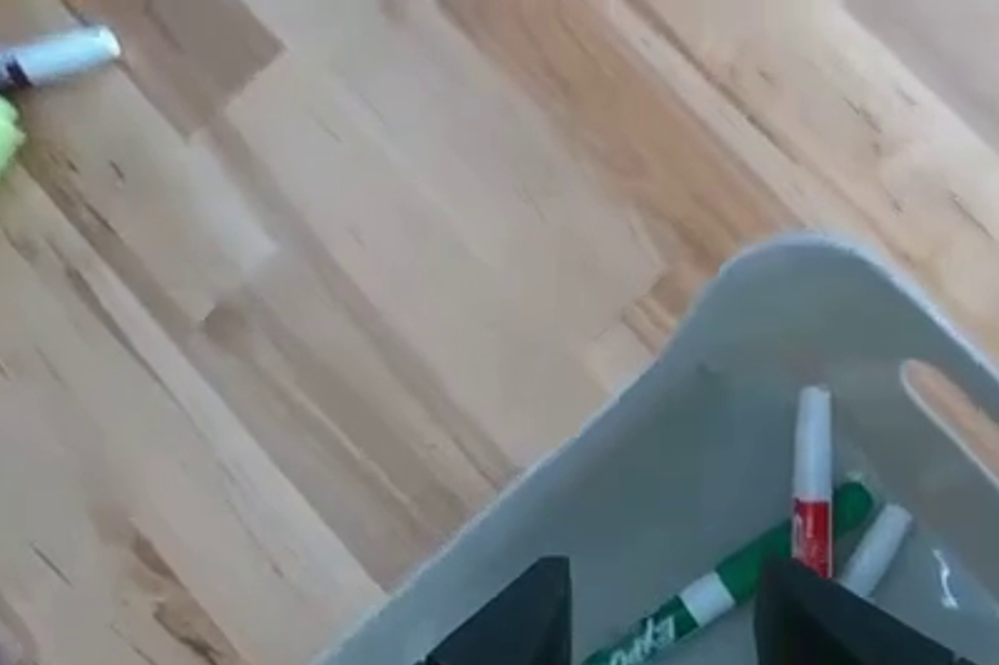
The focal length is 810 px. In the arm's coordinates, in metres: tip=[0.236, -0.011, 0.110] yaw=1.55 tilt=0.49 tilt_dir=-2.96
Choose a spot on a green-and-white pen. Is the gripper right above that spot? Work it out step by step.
Green-and-white pen: pixel (720, 603)
Where the gripper would land: (680, 565)
Error right in the picture ≈ 0.010 m
Error up in the picture ≈ -0.011 m
Picture right, in the arm's axes = (cos(yaw), sin(yaw)) = (cos(1.55), sin(1.55)) = (0.021, 1.000)
Picture up, in the arm's axes = (-sin(yaw), cos(yaw)) = (-1.000, 0.021)
Move = error right × picture right + error up × picture up = 0.010 × (0.021, 1.000) + (-0.011) × (-1.000, 0.021) = (0.011, 0.010) m
Goal = tip + move = (0.236, -0.011) + (0.011, 0.010) = (0.247, -0.001) m
Distance to move = √(0.011² + 0.010²) = 0.015 m
Lined up (within 0.02 m)? 0.015 < 0.02, so yes
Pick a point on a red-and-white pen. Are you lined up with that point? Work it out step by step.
Red-and-white pen: pixel (812, 486)
Where the gripper would land: (680, 565)
Error right in the picture ≈ 0.035 m
Error up in the picture ≈ 0.021 m
Picture right, in the arm's axes = (cos(yaw), sin(yaw)) = (cos(1.55), sin(1.55)) = (0.021, 1.000)
Picture up, in the arm's axes = (-sin(yaw), cos(yaw)) = (-1.000, 0.021)
Move = error right × picture right + error up × picture up = 0.035 × (0.021, 1.000) + 0.021 × (-1.000, 0.021) = (-0.020, 0.035) m
Goal = tip + move = (0.236, -0.011) + (-0.020, 0.035) = (0.216, 0.024) m
Distance to move = √((-0.020)² + 0.035²) = 0.040 m
Lined up (within 0.02 m)? 0.040 ≥ 0.02, so no
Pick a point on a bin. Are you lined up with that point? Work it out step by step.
Bin: pixel (982, 621)
Where the gripper would land: (680, 565)
Error right in the picture ≈ 0.081 m
Error up in the picture ≈ -0.015 m
Picture right, in the arm's axes = (cos(yaw), sin(yaw)) = (cos(1.55), sin(1.55)) = (0.021, 1.000)
Picture up, in the arm's axes = (-sin(yaw), cos(yaw)) = (-1.000, 0.021)
Move = error right × picture right + error up × picture up = 0.081 × (0.021, 1.000) + (-0.015) × (-1.000, 0.021) = (0.017, 0.081) m
Goal = tip + move = (0.236, -0.011) + (0.017, 0.081) = (0.253, 0.070) m
Distance to move = √(0.017² + 0.081²) = 0.083 m
Lined up (within 0.02 m)? 0.083 ≥ 0.02, so no
